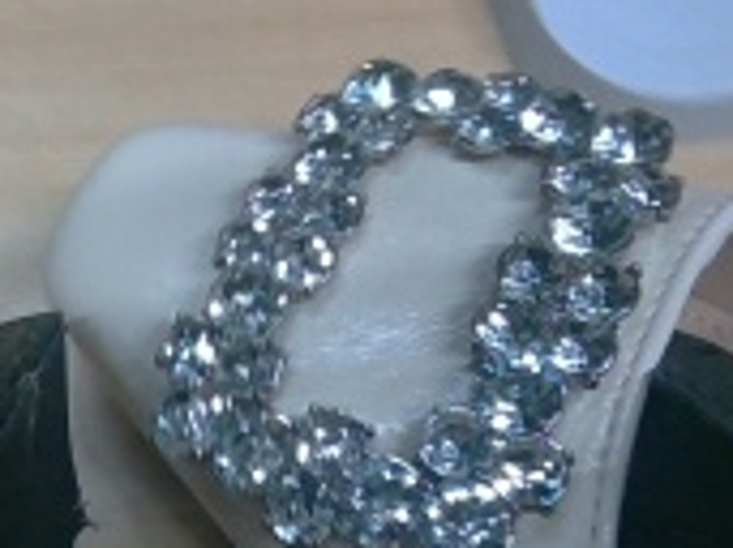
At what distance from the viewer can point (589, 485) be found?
0.084 meters

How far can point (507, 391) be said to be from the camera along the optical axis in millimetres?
87

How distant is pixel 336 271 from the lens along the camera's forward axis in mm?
97

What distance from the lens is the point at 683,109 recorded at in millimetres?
157

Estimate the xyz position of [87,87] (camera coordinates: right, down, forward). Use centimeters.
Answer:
(-4.6, -3.1, 15.1)

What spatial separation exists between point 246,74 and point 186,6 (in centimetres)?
1.8

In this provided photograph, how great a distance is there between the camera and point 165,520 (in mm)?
119

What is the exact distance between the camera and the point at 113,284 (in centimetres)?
10.2

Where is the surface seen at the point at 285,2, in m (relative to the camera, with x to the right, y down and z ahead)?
(-0.015, -0.047, 0.166)

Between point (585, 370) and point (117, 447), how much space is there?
0.058m

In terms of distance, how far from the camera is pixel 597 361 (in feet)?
0.287

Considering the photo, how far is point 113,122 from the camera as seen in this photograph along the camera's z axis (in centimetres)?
14.9

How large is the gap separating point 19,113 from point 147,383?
0.070m

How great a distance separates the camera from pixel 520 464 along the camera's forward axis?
0.276 feet

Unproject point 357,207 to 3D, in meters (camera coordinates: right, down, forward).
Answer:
(-0.001, -0.007, 0.098)

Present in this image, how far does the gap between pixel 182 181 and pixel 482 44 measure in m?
0.076
